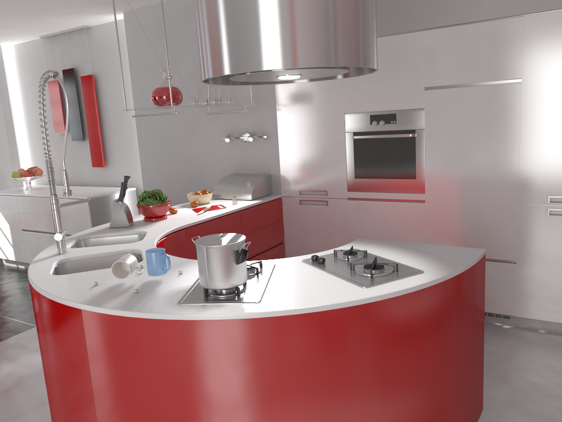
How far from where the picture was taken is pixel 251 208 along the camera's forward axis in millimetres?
3727

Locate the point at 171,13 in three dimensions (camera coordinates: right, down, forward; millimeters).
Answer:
(-977, -1760, 4341)

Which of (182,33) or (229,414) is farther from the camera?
(182,33)

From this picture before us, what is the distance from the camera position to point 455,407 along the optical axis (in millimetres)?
2010

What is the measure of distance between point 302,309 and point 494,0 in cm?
248

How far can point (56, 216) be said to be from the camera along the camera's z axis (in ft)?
8.24

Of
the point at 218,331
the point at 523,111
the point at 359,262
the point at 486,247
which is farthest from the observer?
the point at 486,247

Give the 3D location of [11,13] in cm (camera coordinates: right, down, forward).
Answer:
(-246, -180, 444)

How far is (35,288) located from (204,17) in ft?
4.30

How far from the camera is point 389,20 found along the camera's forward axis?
11.0 ft

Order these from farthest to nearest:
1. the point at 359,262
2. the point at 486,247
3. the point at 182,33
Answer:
the point at 182,33
the point at 486,247
the point at 359,262

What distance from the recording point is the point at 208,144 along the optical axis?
4.41m

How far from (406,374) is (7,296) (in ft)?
13.8

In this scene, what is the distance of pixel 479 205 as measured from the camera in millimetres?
3290

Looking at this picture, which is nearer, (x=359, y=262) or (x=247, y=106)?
(x=359, y=262)

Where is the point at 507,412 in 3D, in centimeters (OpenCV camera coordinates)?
(113, 100, 243)

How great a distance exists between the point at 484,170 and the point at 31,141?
5409 mm

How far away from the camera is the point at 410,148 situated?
3.46 m

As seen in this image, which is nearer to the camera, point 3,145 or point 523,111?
point 523,111

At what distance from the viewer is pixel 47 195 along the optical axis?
16.5ft

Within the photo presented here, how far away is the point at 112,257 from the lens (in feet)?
8.32

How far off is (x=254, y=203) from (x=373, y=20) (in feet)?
7.45

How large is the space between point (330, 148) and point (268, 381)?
7.92 ft
